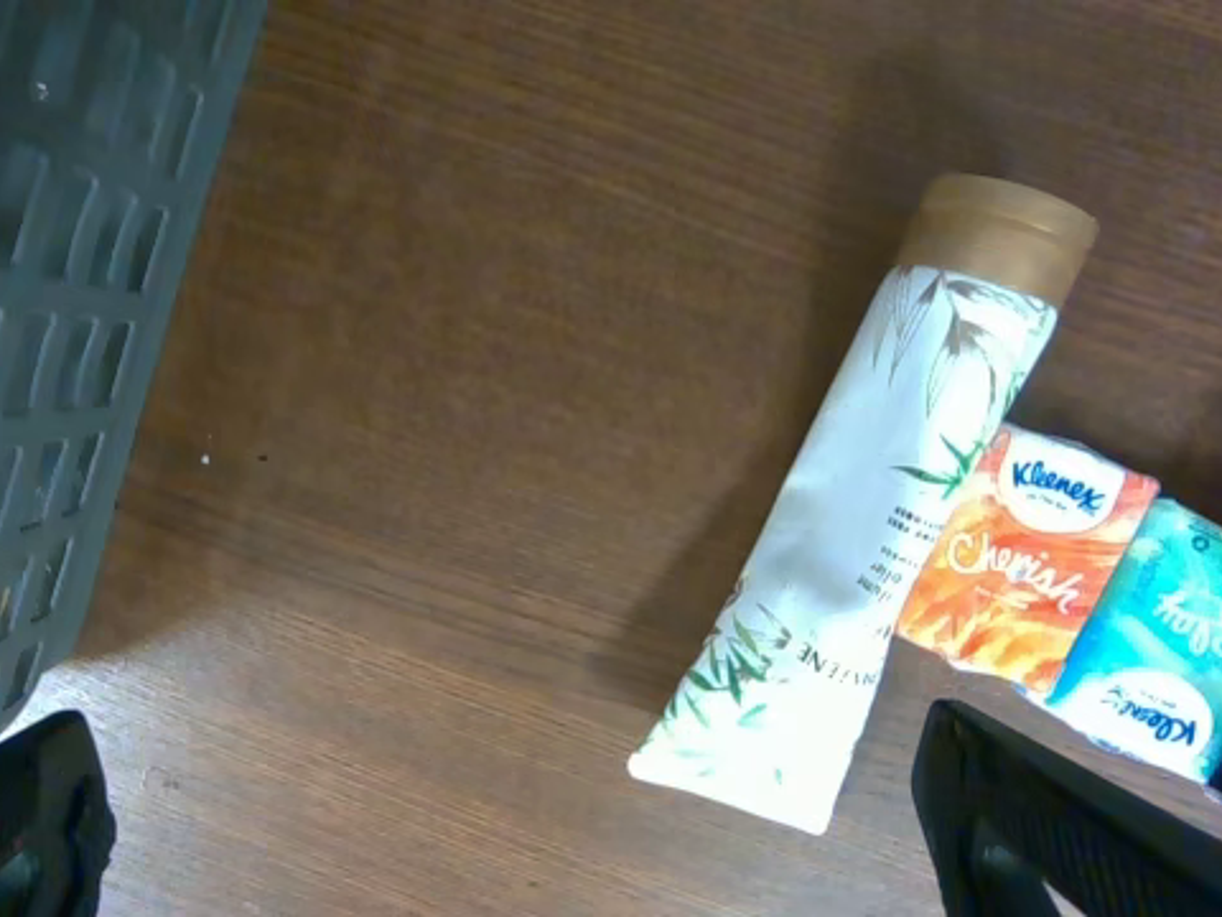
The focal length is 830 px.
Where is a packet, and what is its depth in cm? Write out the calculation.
Pixel: (1052, 508)
Edges: (968, 669), (1081, 449)
Size in the image = √((1081 - 968)² + (669 - 449)²) = 247 px
Real size ≈ 7.6 cm
Depth = focal length × real size / size in the image = 830 × 7.6 / 247 = 25.5 cm
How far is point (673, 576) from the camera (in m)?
0.294
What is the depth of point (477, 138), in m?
0.290
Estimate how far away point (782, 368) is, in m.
0.285
